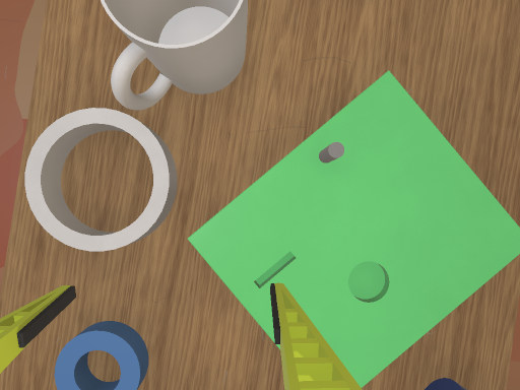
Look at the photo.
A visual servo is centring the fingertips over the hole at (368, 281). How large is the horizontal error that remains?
0.106 m
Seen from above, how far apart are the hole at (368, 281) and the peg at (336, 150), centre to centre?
0.087 m
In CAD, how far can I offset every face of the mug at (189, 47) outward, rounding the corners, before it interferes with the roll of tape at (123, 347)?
0.151 m
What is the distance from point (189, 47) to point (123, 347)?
0.200 m
